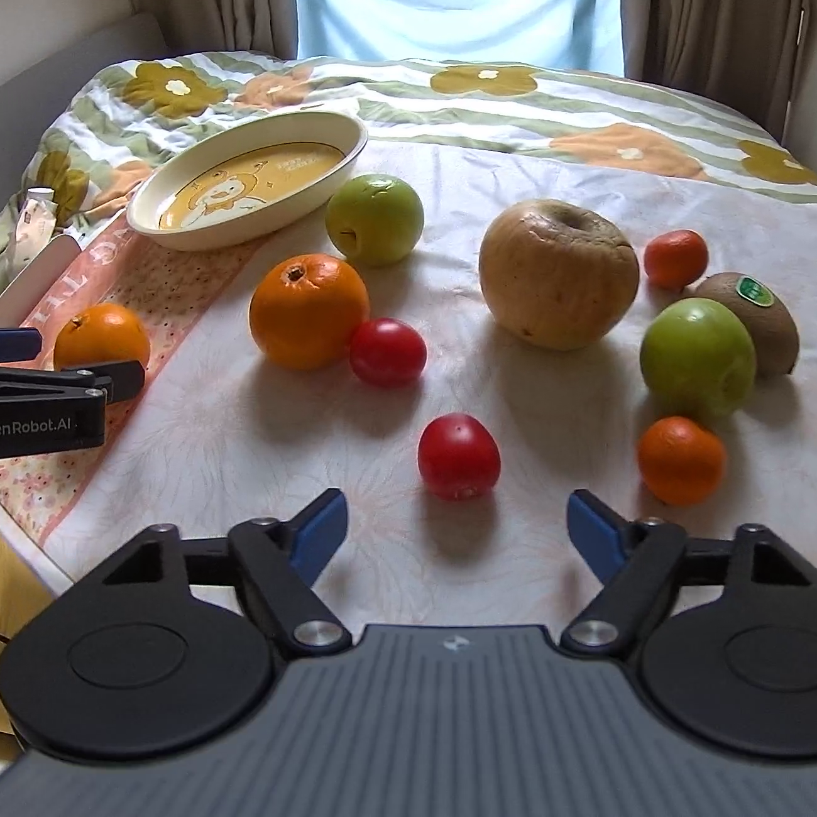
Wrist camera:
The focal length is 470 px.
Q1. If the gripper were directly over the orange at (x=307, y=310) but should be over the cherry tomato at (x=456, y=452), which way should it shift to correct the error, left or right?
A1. Right

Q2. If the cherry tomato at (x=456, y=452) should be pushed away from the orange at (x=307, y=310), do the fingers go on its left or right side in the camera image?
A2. Left

